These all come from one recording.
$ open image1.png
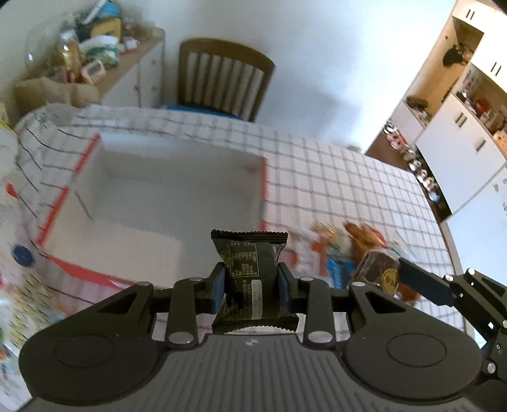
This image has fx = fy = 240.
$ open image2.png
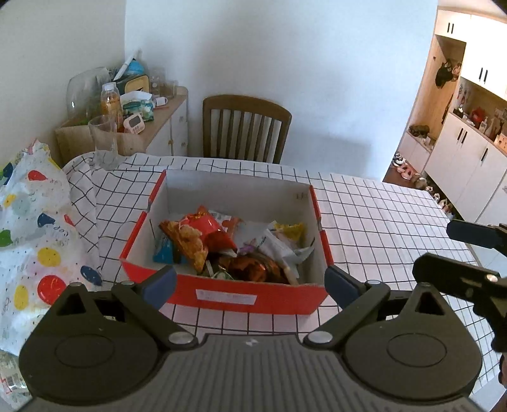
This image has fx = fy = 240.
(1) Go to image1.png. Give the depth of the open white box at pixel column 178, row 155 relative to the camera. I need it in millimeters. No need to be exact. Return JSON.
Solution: {"value_mm": 344}
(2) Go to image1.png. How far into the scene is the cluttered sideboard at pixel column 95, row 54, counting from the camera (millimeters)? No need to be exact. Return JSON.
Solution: {"value_mm": 480}
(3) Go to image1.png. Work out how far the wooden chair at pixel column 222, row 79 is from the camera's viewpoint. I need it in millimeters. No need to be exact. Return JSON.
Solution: {"value_mm": 973}
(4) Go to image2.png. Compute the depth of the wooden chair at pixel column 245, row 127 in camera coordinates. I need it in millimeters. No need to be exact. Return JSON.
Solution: {"value_mm": 1143}
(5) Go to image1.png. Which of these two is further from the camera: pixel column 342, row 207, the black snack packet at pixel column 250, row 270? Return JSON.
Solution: {"value": "pixel column 342, row 207"}
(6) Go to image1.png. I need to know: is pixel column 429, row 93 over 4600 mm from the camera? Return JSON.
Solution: {"value": false}
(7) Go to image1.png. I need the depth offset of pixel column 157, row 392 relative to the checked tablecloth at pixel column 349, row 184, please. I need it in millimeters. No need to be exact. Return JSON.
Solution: {"value_mm": -479}
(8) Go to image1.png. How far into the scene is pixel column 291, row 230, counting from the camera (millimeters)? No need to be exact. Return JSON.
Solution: {"value_mm": 392}
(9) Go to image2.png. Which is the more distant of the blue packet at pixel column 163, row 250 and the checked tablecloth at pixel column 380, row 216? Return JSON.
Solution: {"value": "checked tablecloth"}
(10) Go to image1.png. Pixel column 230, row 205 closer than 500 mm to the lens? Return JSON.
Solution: {"value": true}
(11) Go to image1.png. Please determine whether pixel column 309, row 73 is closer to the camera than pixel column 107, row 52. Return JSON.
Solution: {"value": false}
